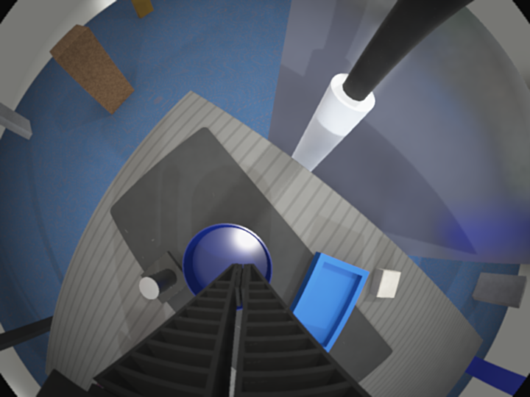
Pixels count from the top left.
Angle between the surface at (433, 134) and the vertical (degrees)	0°
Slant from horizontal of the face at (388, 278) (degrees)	0°
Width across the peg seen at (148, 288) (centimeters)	2.7cm
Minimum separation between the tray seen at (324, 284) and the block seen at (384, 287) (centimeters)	2.8cm
